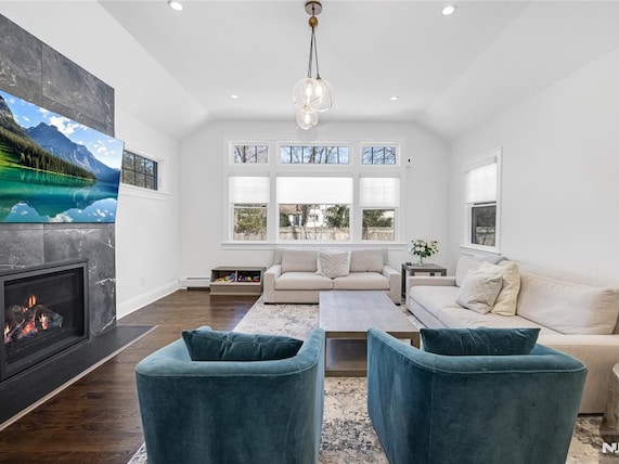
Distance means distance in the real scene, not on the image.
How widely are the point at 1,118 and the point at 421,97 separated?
180 inches

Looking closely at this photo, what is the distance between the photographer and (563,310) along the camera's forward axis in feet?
7.87

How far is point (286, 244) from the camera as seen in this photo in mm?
5747

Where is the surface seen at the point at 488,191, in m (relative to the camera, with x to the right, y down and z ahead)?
(2.59, -0.59, 4.35)

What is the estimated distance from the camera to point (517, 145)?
363 centimetres

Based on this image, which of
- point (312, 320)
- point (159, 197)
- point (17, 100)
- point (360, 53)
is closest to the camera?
point (17, 100)

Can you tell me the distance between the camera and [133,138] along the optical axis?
4395 mm

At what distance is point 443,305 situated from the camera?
320 centimetres

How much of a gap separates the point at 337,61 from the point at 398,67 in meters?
0.76

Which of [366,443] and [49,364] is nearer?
[366,443]

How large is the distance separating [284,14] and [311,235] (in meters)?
3.66

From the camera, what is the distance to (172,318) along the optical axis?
4131 mm

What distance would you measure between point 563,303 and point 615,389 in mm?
847

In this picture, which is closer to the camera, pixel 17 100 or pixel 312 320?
pixel 17 100

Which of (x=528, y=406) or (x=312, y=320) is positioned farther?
(x=312, y=320)

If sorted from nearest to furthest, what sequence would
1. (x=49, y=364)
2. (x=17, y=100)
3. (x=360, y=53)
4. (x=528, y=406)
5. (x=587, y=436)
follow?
(x=528, y=406) < (x=587, y=436) < (x=17, y=100) < (x=49, y=364) < (x=360, y=53)

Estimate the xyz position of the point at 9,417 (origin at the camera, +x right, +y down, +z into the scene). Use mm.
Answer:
(-1930, 1198, 2057)

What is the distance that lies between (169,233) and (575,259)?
5577 mm

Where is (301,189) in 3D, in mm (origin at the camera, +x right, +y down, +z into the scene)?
(-132, -801, 5748)

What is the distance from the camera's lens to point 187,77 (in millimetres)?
4036

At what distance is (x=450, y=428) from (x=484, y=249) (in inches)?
148

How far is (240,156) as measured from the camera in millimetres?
5828

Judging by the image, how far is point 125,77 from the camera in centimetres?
365
